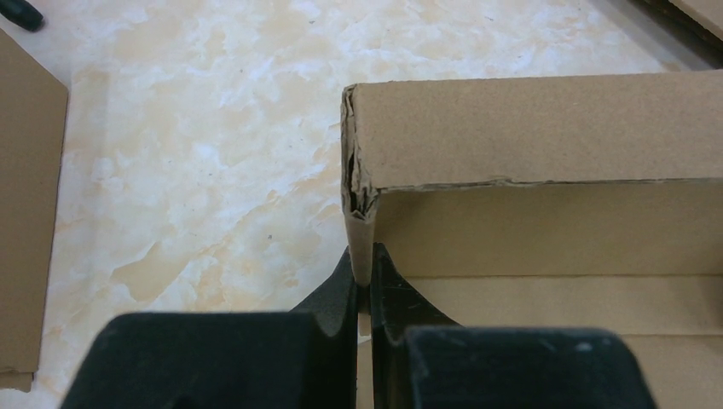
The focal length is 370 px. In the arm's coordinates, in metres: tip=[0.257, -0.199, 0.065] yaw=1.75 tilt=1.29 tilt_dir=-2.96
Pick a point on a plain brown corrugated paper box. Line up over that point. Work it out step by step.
Plain brown corrugated paper box: pixel (33, 95)
Where the gripper would land: (367, 252)
Gap right in the picture ≈ -0.199 m
Gap up in the picture ≈ 0.105 m
Picture right, in the arm's axes = (cos(yaw), sin(yaw)) = (cos(1.75), sin(1.75)) = (-0.178, 0.984)
Picture up, in the arm's axes = (-sin(yaw), cos(yaw)) = (-0.984, -0.178)
Move = gap right × picture right + gap up × picture up = -0.199 × (-0.178, 0.984) + 0.105 × (-0.984, -0.178) = (-0.068, -0.215) m
New position = tip + move = (0.257, -0.199) + (-0.068, -0.215) = (0.189, -0.414) m
Distance to move = √((-0.068)² + (-0.215)²) = 0.225 m
Lined up to begin with (within 0.02 m)? 0.225 ≥ 0.02, so no
